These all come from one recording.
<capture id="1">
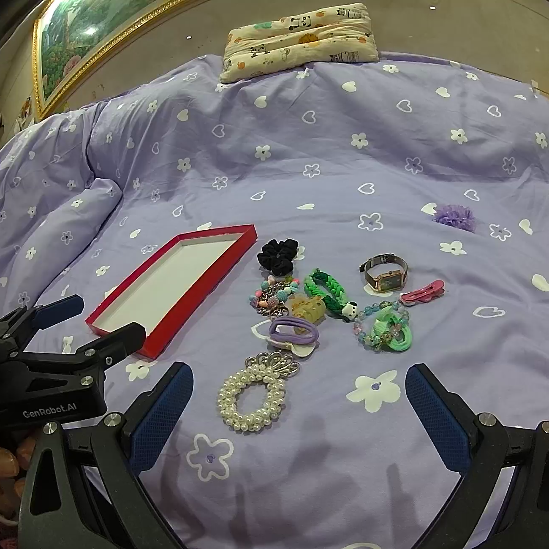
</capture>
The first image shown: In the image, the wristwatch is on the right.
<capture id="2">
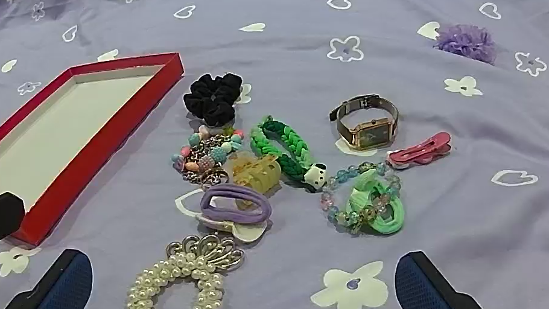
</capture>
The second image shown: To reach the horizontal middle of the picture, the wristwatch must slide left.
